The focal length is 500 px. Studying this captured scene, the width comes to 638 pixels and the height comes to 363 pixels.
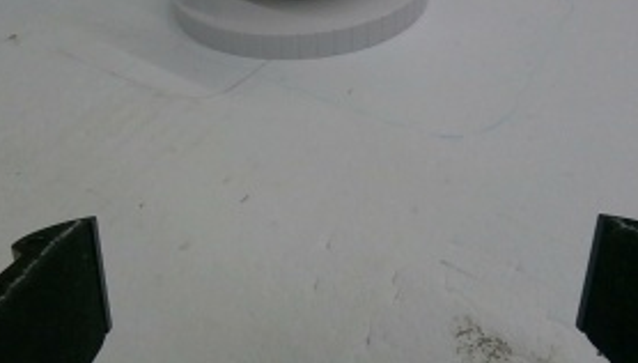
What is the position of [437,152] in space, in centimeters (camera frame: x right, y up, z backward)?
(5.1, 1.2, -22.3)

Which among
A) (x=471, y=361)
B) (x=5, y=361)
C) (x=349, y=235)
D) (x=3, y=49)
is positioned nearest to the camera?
(x=5, y=361)

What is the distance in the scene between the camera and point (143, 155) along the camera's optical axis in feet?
0.754

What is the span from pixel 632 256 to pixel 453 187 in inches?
4.94

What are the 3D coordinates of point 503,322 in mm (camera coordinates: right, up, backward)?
(60, -46, -163)

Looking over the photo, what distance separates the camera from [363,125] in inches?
9.41

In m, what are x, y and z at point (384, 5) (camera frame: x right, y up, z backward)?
(0.037, 0.100, -0.295)

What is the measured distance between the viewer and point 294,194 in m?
0.209

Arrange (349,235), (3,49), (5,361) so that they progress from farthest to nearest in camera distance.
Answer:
(3,49)
(349,235)
(5,361)

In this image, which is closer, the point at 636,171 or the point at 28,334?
the point at 28,334

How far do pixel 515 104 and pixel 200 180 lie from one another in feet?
0.499

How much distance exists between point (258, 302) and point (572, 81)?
0.193 metres

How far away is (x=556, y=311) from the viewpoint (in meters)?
0.166

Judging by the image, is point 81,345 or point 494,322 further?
point 494,322

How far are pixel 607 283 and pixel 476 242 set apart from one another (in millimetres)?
99

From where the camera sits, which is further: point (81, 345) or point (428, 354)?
point (428, 354)

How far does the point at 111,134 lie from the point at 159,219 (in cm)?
6.8

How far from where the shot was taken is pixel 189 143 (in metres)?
0.235

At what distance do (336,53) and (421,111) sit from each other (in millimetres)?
67

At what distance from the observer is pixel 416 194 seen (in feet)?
0.676

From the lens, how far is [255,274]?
180mm

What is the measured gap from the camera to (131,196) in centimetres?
21.0

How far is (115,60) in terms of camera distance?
0.955 feet
